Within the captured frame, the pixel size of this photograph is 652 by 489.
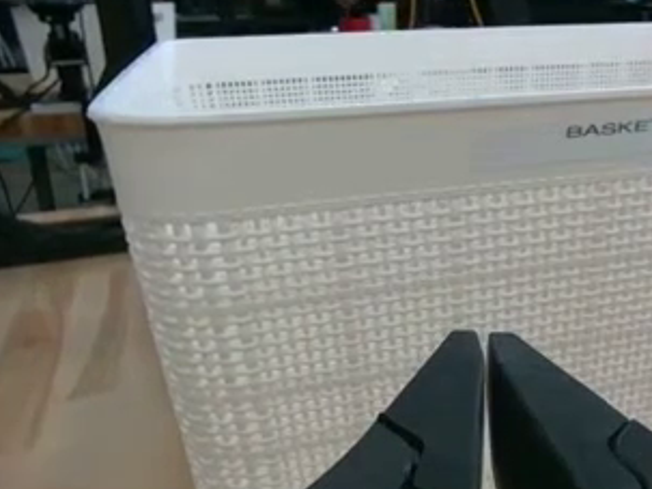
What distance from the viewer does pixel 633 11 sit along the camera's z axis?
10.924ft

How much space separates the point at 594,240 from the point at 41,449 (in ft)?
1.199

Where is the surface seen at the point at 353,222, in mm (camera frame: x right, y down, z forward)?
(7, -5, 172)

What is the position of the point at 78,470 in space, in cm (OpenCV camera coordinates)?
(-13.4, 12.5, 40.9)

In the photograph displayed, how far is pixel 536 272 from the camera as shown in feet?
0.595

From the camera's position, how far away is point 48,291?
665mm

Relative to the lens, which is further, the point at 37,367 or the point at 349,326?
the point at 37,367

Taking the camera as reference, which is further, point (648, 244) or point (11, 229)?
point (11, 229)

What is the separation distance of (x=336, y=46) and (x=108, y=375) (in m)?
0.274

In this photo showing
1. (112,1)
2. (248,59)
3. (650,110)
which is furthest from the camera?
(112,1)

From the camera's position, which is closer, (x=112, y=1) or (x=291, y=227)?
(x=291, y=227)

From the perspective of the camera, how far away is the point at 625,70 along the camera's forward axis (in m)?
0.447

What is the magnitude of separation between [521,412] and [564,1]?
4.014 meters

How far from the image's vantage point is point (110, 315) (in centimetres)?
60.9

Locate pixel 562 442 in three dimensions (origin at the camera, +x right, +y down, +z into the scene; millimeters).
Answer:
(24, 20, 68)

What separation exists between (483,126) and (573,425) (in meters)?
0.105

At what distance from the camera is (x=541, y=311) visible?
18.3 cm

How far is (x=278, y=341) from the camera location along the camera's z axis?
0.608ft

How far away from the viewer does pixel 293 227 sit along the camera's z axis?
172 mm

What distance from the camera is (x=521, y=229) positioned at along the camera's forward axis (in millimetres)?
175

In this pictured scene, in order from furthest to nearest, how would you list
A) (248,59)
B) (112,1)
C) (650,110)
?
(112,1), (248,59), (650,110)

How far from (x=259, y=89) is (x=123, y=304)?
28.0 centimetres

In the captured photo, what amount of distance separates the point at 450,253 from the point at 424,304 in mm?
15
